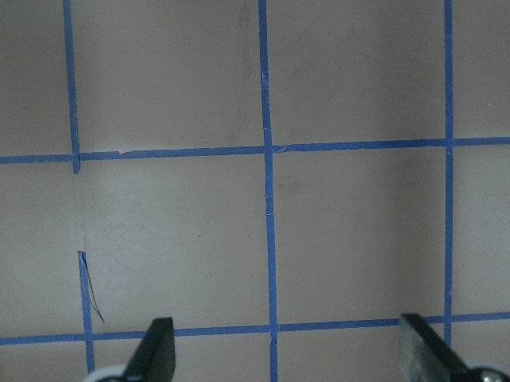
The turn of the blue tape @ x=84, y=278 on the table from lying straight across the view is 88 deg.
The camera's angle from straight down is 5 deg.
